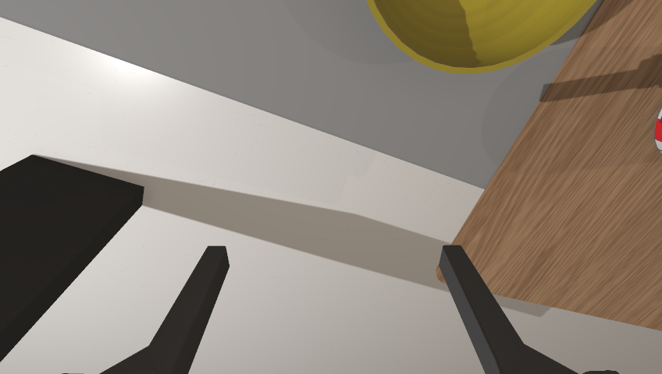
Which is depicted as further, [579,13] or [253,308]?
[253,308]

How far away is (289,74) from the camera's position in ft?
0.643

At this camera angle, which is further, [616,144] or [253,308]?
[253,308]

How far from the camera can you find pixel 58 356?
5.014 ft

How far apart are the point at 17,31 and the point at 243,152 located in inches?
25.61

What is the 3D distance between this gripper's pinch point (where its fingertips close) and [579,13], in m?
0.162

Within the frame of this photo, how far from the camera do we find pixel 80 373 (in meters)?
1.598

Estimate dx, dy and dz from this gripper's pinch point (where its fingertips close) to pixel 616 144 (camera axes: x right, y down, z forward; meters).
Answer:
(0.195, -0.053, 0.111)

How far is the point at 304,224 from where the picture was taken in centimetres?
118.4

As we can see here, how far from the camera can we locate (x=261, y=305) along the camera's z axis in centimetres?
138.9

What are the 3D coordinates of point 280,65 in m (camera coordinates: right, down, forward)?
(-0.030, -0.073, 0.193)

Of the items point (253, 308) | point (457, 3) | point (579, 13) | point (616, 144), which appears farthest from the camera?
point (253, 308)

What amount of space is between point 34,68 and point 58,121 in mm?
153

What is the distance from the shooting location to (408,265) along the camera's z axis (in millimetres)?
1293

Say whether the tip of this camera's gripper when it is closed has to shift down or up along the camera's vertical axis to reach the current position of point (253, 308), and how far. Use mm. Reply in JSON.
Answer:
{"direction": "down", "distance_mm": 501}

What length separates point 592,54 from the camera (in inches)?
7.60

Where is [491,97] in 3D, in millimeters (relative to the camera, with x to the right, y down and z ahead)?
(102, -57, 206)

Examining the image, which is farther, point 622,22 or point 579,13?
point 622,22

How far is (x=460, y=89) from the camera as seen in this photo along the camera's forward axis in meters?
0.203

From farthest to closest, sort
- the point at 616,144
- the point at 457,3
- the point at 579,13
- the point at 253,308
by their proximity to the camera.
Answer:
the point at 253,308
the point at 616,144
the point at 457,3
the point at 579,13

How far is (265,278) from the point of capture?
4.302 ft

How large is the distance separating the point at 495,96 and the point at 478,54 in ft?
0.146

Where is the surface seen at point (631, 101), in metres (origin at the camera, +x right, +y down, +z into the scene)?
(0.194, -0.055, 0.208)

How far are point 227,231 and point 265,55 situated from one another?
108.3cm

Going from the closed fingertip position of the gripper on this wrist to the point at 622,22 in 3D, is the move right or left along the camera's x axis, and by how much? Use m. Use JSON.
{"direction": "right", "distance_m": 0.166}

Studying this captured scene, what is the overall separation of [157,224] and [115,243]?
194 millimetres

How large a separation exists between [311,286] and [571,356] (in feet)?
4.548
